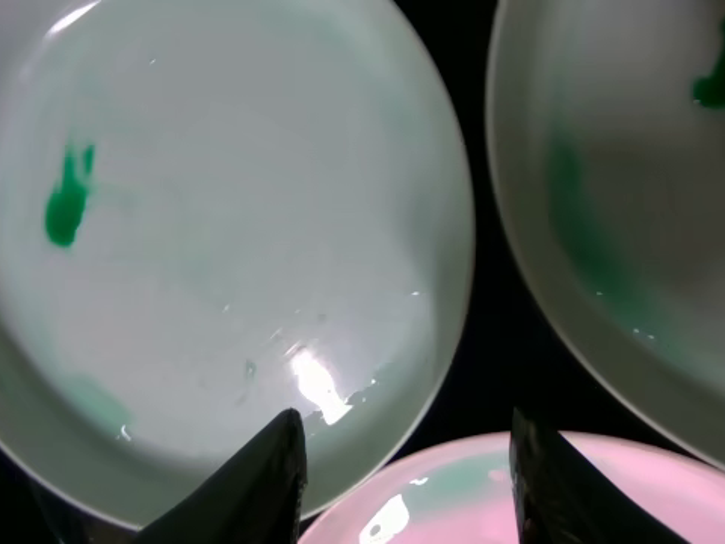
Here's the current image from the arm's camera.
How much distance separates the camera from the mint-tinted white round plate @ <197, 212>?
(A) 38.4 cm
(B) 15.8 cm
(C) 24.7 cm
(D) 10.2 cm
B
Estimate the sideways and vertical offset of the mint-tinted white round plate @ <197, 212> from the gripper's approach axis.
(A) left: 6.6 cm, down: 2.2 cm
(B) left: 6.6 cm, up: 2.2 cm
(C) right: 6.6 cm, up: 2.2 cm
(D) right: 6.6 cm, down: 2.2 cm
B
